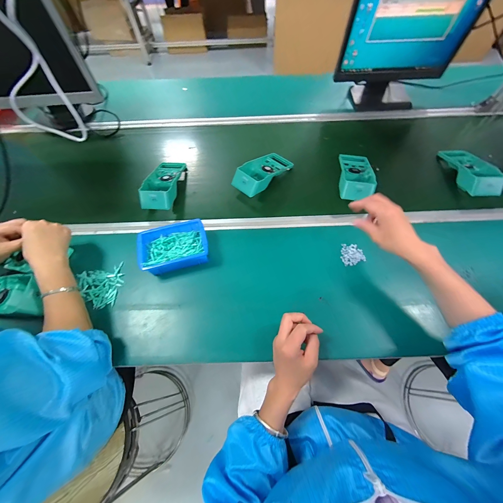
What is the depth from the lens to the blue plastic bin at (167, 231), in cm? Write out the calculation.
Opposite edges: (137, 256), (207, 239)
Real size across the view ~ 16.8 cm
Apparent size = sqrt((207 - 137)**2 + (256 - 239)**2) = 72 px
Focal length ~ 230 px
Distance = focal length * real size / apparent size = 230 * 16.8 / 72 = 53.7 cm
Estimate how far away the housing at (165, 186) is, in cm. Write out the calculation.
Opposite edges: (169, 162), (151, 209)
Real size across the view ~ 14.3 cm
Apparent size = sqrt((169 - 151)**2 + (209 - 162)**2) = 50 px
Distance = focal length * real size / apparent size = 230 * 14.3 / 50 = 65.8 cm
